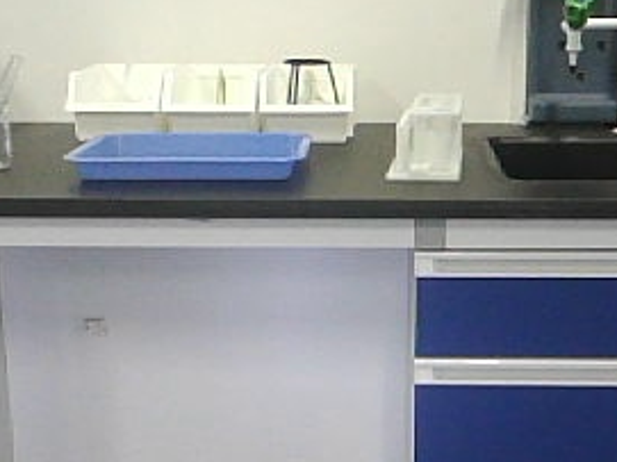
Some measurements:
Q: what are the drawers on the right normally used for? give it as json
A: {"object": "drawers", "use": "storing things"}
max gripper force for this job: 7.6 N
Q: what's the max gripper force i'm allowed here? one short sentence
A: the max gripper force is 7.6 N.
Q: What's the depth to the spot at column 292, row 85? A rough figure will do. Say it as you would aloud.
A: One hundred ninety-one centimetres.
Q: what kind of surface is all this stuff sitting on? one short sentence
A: it's sitting on a dark countertop that looks like a lab bench.
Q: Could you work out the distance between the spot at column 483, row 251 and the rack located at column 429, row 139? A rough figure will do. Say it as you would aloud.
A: Nineteen centimetres.
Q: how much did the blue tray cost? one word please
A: unknown
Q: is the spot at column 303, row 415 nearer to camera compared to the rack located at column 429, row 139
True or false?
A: False.
